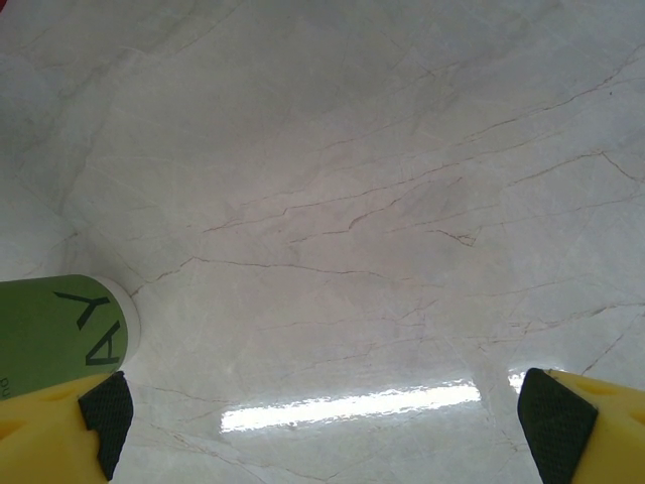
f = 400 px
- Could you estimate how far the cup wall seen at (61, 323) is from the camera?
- 18.2 centimeters.
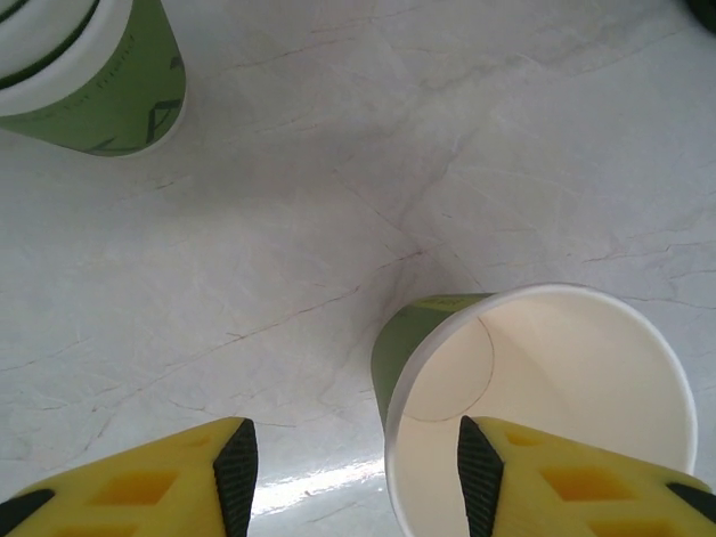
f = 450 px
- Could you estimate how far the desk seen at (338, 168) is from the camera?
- 21.9 centimeters.
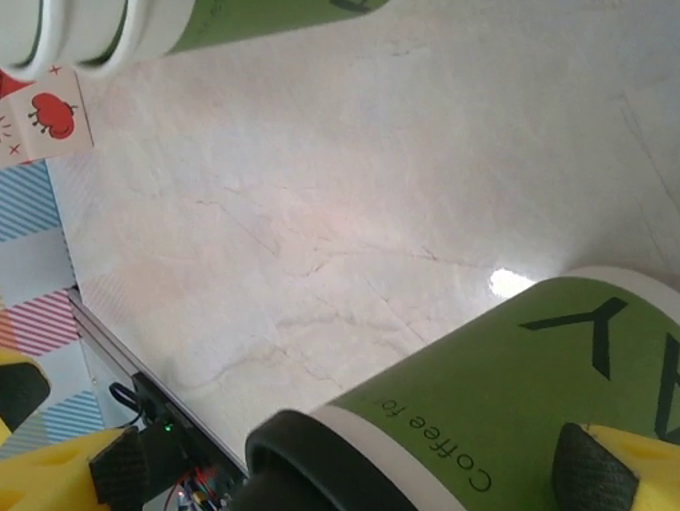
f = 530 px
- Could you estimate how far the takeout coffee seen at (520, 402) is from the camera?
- 10.5 centimeters.
